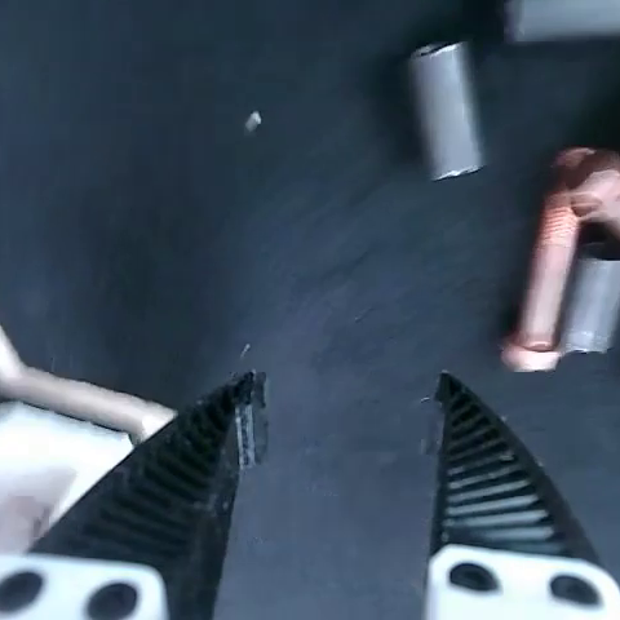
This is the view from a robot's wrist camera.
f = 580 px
Camera distance of the sleeve (millimeters)? -> ~197 millimeters.
How wide is the sleeve, for grasping purposes (millimeters)? -> ~19 millimeters.
How long is the sleeve, measured along its longest visible side (millimeters)? -> ~34 millimeters.
